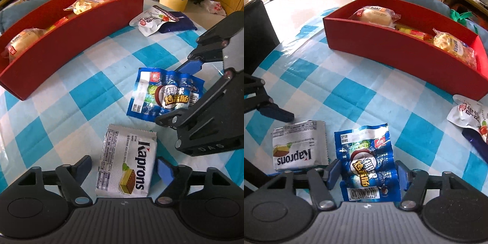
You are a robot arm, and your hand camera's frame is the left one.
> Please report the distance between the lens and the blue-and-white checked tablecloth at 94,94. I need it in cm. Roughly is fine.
About 18cm
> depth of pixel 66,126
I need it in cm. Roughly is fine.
About 17cm
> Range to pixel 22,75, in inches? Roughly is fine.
About 6in
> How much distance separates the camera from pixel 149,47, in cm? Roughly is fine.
About 20cm
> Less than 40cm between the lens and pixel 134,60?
Yes
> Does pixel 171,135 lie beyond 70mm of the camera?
Yes
